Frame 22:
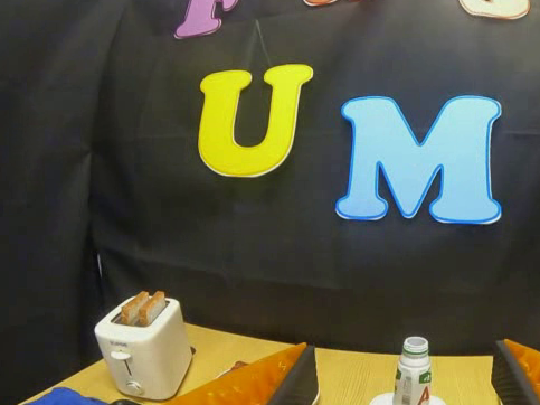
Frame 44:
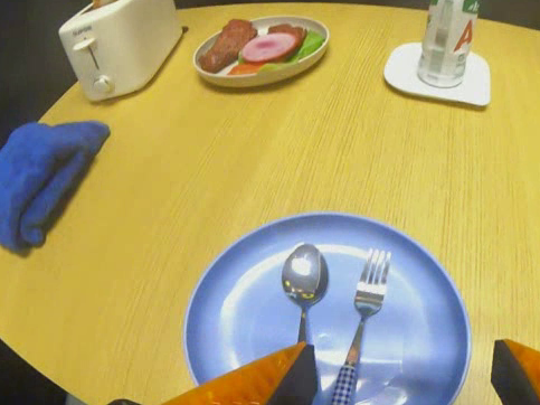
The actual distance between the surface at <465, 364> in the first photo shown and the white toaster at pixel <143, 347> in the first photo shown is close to 0.661 meters.
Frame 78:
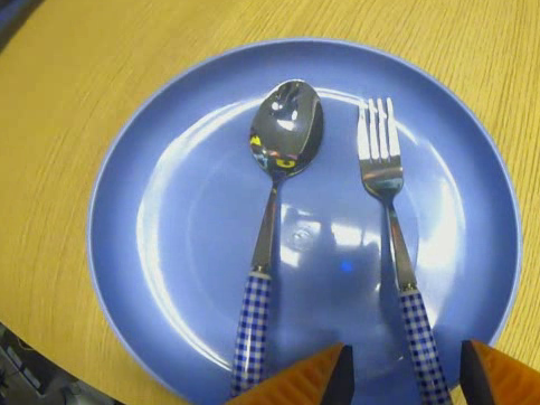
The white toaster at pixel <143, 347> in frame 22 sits 0.571 meters from the camera.
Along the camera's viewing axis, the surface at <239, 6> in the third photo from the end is 1.007 meters out.
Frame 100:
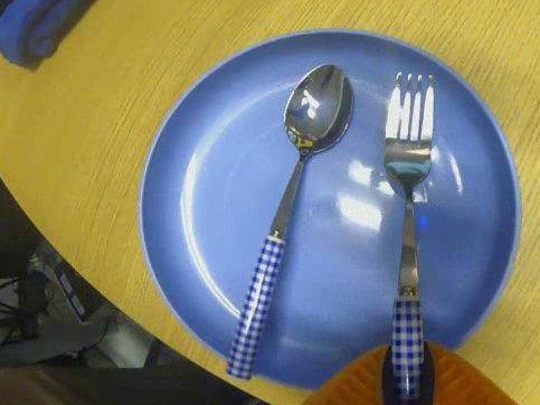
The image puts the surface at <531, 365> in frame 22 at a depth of 0.095 meters.
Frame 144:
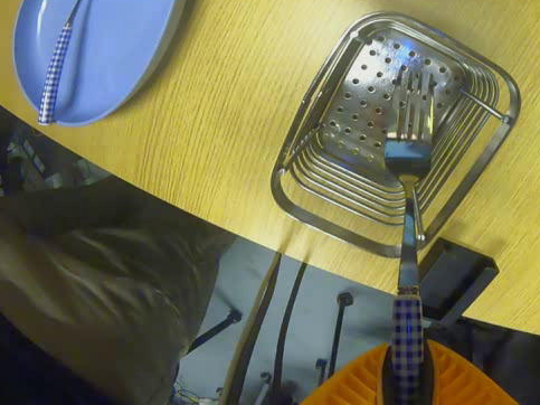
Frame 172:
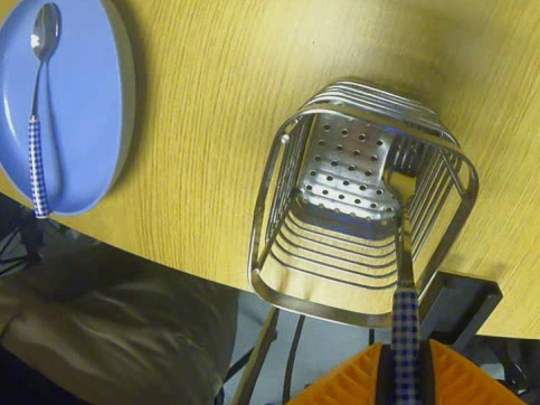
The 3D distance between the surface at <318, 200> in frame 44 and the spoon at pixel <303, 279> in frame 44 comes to 0.094 meters.
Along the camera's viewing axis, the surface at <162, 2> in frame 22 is 1.166 meters out.
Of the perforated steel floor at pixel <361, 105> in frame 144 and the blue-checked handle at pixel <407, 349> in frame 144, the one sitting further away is the perforated steel floor.
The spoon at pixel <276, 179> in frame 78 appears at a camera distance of 0.177 meters.
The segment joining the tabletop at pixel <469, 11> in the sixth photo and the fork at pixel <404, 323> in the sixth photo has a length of 0.193 meters.
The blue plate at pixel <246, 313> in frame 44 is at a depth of 0.262 meters.
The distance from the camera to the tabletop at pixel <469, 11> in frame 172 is 0.161 meters.
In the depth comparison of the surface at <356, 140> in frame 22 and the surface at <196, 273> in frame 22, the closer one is the surface at <356, 140> in frame 22.
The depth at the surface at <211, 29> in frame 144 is 0.232 meters.
